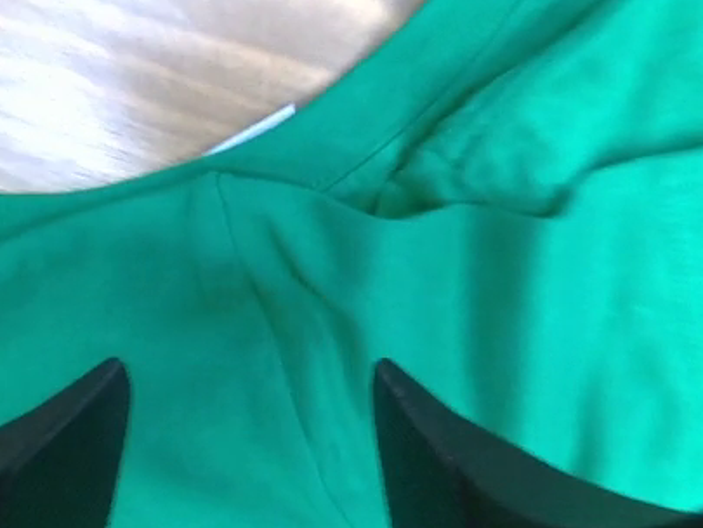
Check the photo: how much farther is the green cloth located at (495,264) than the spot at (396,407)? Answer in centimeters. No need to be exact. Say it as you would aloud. eight centimetres
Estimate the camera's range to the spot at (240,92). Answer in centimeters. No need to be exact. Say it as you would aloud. eighteen centimetres
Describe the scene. A wrinkled green cloth with visible seams covers most of the view, lying on a light, wood-like surface. A thin white strip peeks out from under its upper edge. Two dark gripper fingers reach in from the bottom.
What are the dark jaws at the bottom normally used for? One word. Gripping
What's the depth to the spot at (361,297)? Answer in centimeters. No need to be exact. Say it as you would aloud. nineteen centimetres
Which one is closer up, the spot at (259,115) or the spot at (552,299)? the spot at (259,115)
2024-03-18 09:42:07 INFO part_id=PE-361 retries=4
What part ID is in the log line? The part ID is PE-361.
